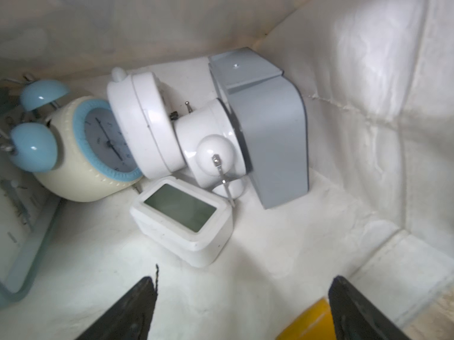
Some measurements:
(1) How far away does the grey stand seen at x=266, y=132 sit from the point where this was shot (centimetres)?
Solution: 13.4
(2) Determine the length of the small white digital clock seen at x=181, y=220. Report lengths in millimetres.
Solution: 90
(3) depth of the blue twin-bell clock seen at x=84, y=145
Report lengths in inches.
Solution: 6.4
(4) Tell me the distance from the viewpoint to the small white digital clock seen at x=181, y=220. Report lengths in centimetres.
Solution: 16.7
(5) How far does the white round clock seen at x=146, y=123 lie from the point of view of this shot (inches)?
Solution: 6.5
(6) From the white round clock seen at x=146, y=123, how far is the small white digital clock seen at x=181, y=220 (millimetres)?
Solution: 80
